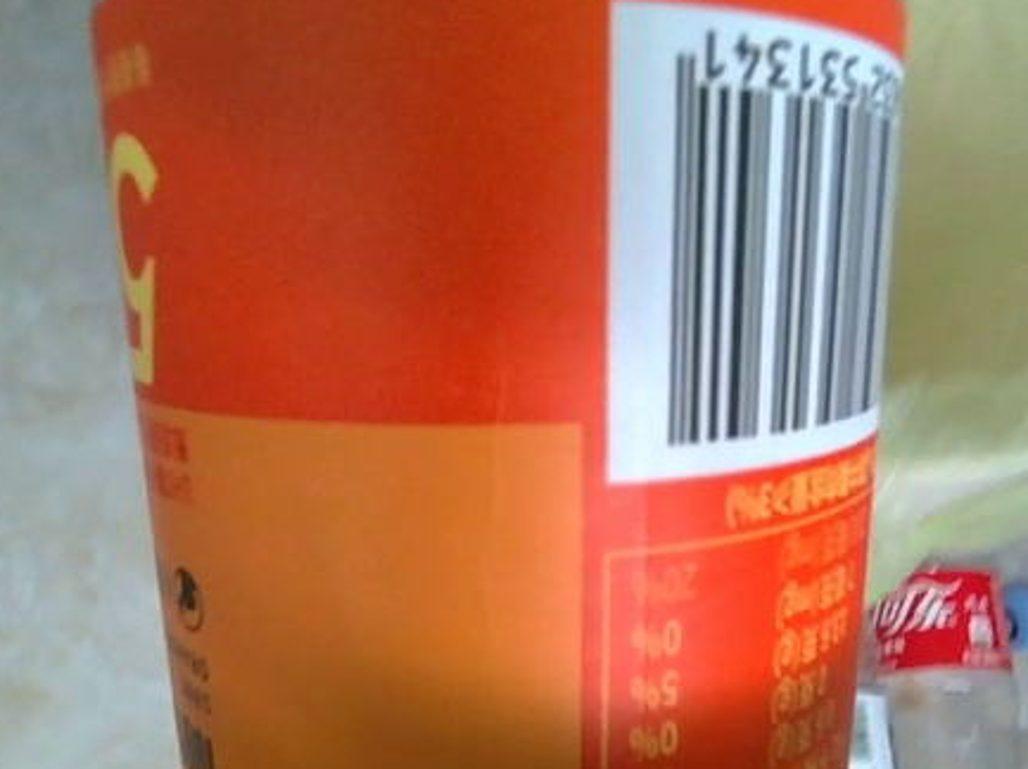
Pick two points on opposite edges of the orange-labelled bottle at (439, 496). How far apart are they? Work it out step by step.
True size ≈ 5.0 cm
Edge pixels: (148, 496), (872, 496)
Size in the image = 872 − 148 = 724 px
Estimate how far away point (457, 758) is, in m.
0.054
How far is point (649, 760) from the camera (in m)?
0.055
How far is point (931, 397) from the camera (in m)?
0.173
